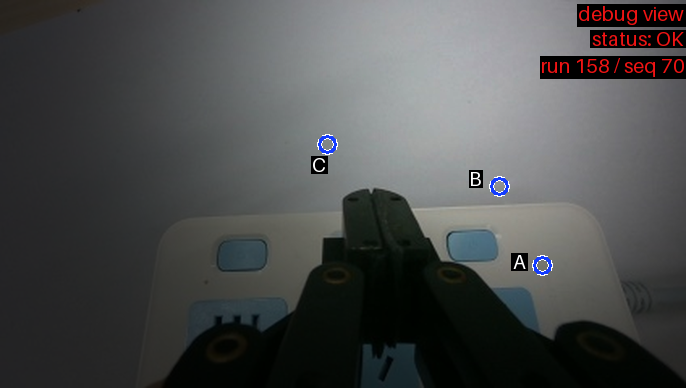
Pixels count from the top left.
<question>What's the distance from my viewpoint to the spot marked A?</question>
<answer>Approximately 12.6 cm.</answer>
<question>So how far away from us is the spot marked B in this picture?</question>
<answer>Approximately 16.9 cm.</answer>
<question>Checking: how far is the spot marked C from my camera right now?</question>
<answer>Approximately 17.9 cm.</answer>
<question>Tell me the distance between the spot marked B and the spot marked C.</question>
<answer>Approximately 8.7 cm.</answer>
